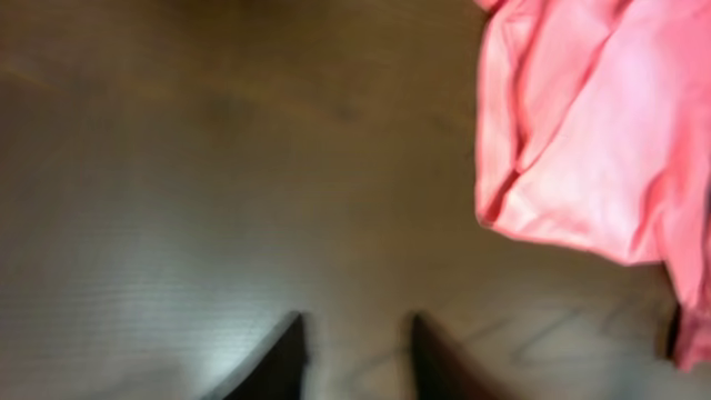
I need the approach-axis distance from the fingertips to the pink cloth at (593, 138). about 29.2 centimetres
left or right for the pink cloth right
